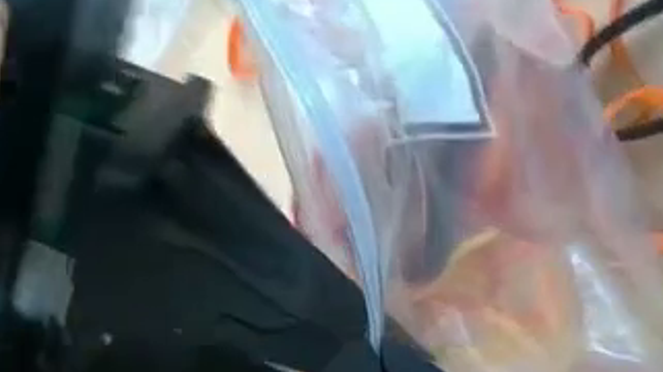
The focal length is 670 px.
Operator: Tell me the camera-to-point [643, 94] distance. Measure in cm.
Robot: about 23.0 cm
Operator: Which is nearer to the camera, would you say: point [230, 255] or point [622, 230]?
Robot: point [230, 255]
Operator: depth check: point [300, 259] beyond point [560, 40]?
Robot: no
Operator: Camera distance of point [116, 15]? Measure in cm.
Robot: about 11.0 cm
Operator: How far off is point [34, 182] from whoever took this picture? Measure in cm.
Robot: about 11.1 cm
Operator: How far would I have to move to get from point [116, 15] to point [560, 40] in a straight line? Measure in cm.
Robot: about 17.5 cm
